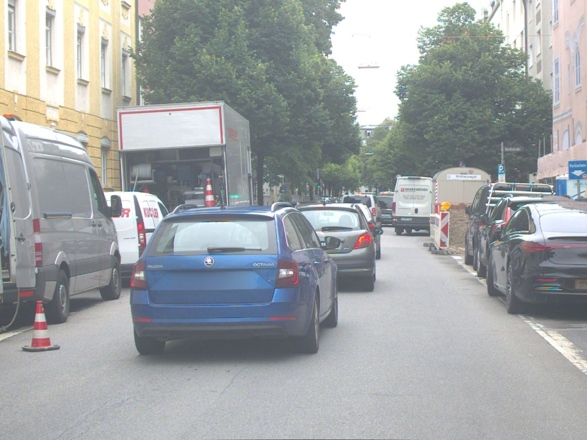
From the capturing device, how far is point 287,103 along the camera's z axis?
152 feet

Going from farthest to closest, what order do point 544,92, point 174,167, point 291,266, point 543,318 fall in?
point 544,92
point 174,167
point 543,318
point 291,266

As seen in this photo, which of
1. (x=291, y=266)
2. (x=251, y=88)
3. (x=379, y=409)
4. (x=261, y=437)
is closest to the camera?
(x=261, y=437)

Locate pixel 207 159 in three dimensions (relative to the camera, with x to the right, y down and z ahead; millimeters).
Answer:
(-2151, -1507, 31466)

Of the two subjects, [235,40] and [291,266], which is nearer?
[291,266]

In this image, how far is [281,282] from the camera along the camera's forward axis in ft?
36.2

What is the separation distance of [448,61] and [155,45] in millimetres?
19486

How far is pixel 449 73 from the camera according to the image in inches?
2431

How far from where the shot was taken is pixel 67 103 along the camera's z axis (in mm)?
40706

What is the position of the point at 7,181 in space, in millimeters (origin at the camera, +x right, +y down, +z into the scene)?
(-2860, -380, 12581)

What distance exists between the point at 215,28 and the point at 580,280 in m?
35.8

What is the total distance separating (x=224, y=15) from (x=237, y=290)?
3967cm

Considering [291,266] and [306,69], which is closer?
[291,266]

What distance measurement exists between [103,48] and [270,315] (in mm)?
35942

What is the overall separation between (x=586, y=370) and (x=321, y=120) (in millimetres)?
48288

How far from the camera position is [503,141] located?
6186cm

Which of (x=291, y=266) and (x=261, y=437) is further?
(x=291, y=266)

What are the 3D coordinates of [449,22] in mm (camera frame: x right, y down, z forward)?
(8176, -10275, 65720)

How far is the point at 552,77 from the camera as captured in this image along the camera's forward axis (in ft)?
205

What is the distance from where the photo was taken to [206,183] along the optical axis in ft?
104

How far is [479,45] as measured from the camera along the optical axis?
62.6 meters

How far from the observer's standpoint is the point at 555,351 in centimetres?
1262

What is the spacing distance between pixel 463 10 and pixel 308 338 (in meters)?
55.6
